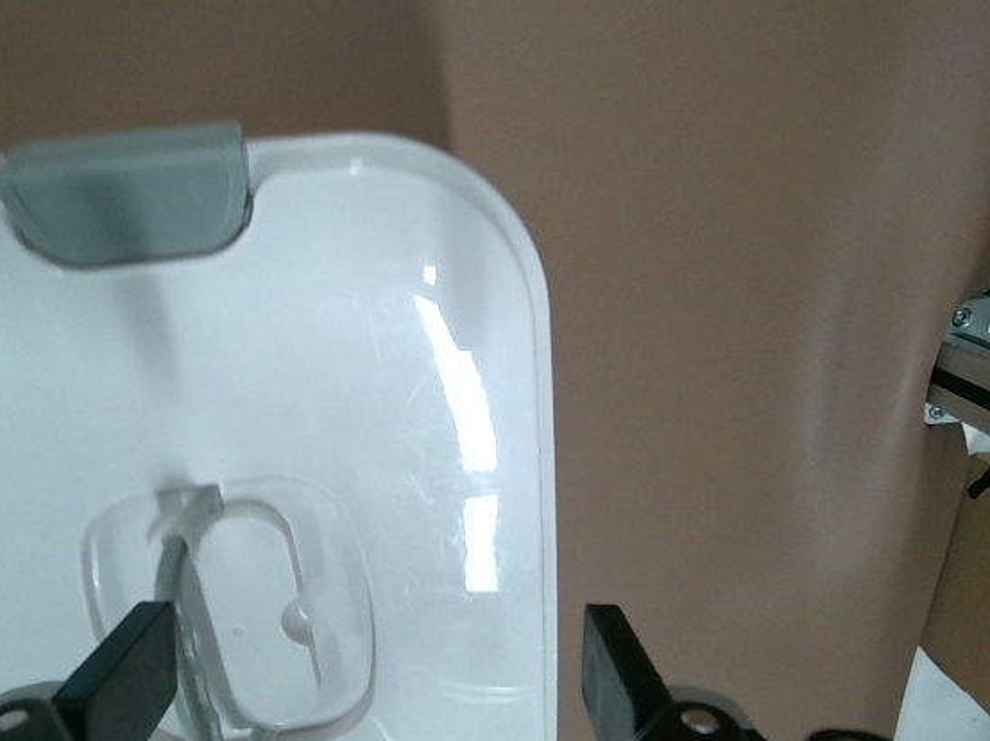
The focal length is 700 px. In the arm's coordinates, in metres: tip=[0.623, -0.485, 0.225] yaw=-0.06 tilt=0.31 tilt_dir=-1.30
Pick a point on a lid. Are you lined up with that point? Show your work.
Lid: at (332, 380)
Spot straight below the gripper: (368, 483)
Error right in the picture ≈ -0.009 m
Error up in the picture ≈ 0.039 m
Picture right, in the arm's axes = (cos(yaw), sin(yaw)) = (cos(-0.06), sin(-0.06)) = (0.998, -0.060)
Picture up, in the arm's axes = (-sin(yaw), cos(yaw)) = (0.060, 0.998)
Move = error right × picture right + error up × picture up = -0.009 × (0.998, -0.060) + 0.039 × (0.060, 0.998) = (-0.007, 0.039) m
New position = tip + move = (0.623, -0.485) + (-0.007, 0.039) = (0.616, -0.446) m
Distance to move = √((-0.007)² + 0.039²) = 0.040 m
Lined up (within 0.02 m)? 0.040 ≥ 0.02, so no
